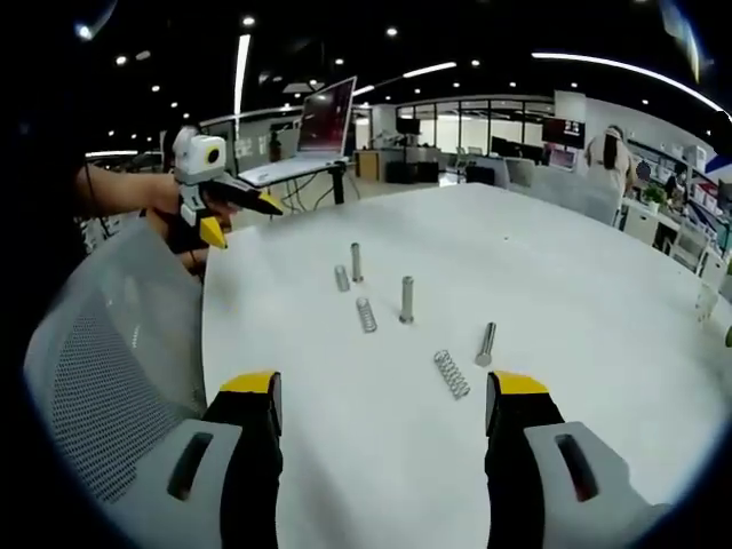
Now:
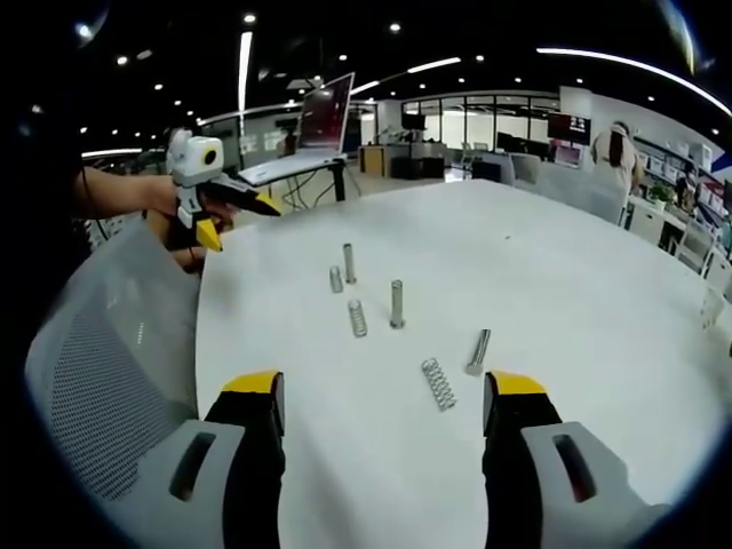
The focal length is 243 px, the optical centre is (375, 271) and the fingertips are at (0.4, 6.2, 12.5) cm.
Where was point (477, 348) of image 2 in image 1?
[484, 340]
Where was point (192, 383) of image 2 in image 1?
[200, 384]
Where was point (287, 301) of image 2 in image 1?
[294, 300]
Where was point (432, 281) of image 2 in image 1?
[437, 279]
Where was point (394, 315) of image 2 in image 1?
[403, 310]
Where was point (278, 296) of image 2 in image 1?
[284, 295]
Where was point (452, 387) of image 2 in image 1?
[465, 376]
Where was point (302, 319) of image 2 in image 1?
[310, 317]
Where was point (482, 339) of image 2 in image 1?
[488, 331]
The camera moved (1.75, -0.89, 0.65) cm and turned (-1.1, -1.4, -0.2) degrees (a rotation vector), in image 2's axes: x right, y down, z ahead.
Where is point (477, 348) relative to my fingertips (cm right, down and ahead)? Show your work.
In image 1: (484, 340)
Lens distortion: too large to triangulate
Depth by eye ≈ 22.6 cm
Right of the camera ≈ 10.5 cm
Down from the camera ≈ 8.0 cm
From the fingertips = (right, down, depth) - fingertips = (10.5, 8.0, 22.6) - (0.4, 6.2, 12.5) = (10.1, 1.8, 10.1) cm
Would closing now pinch that exact spot? no
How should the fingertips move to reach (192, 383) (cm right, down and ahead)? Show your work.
In image 1: (200, 384)
Lens distortion: too large to triangulate
Depth by eye ≈ 21.7 cm
Right of the camera ≈ -23.1 cm
Down from the camera ≈ 14.2 cm
From the fingertips = (right, down, depth) - fingertips = (-23.1, 14.2, 21.7) - (0.4, 6.2, 12.5) = (-23.5, 8.0, 9.2) cm
Would closing now pinch that exact spot? no
